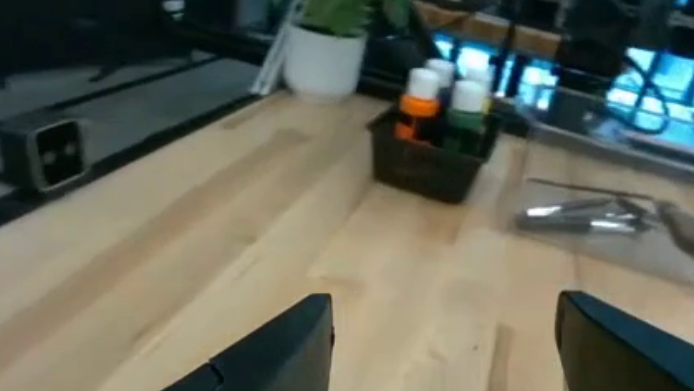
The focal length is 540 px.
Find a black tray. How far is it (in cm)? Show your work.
Pixel: (429, 169)
Endpoints: (373, 152), (487, 160)
Apparent size = √((487 − 373)² + (160 − 152)²) = 114 px
Physical size ≈ 10.2 cm
Distance from the camera = focal length × physical size ÷ apparent size = 540 × 10.2 ÷ 114 = 48.3 cm
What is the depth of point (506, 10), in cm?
55.4
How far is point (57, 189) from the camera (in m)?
0.370
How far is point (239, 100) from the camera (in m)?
0.618
